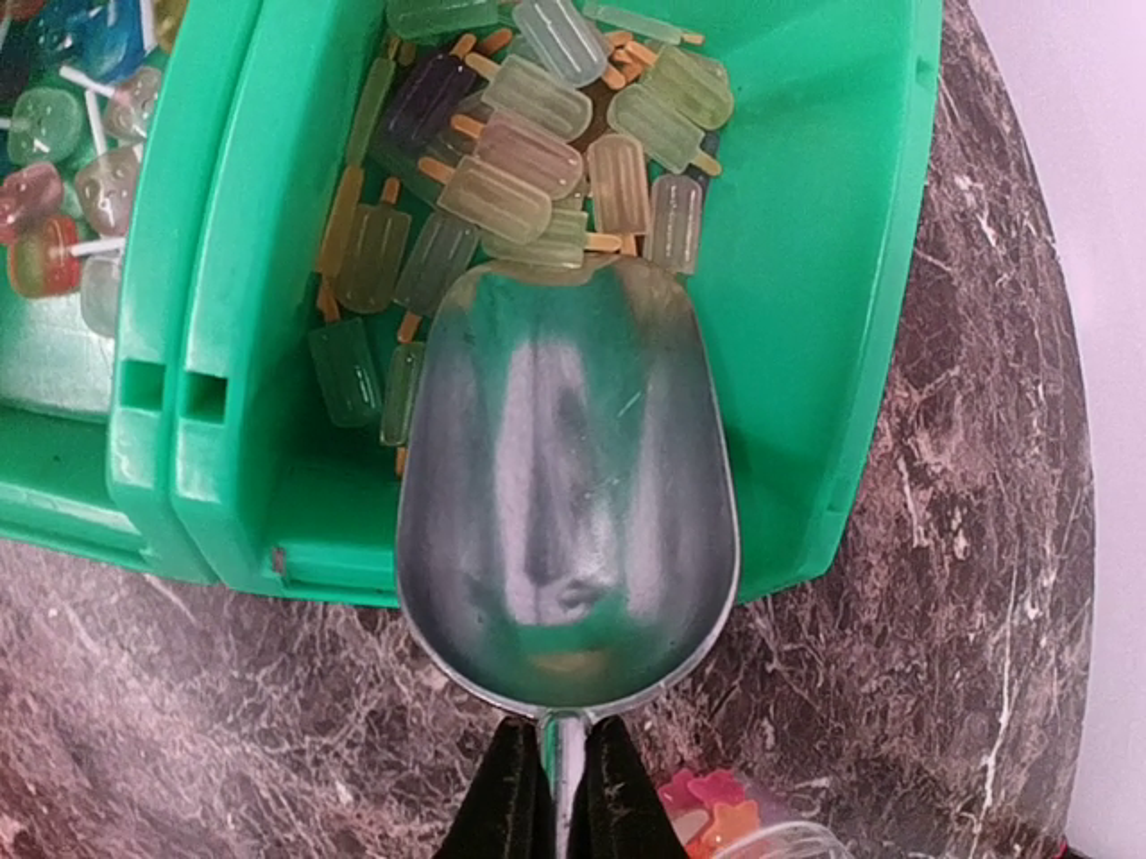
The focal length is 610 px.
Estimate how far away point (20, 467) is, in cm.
10.3
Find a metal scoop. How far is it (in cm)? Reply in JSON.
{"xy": [566, 553], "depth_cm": 10.0}
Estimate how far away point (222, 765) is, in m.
0.15
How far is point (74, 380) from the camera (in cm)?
12.9
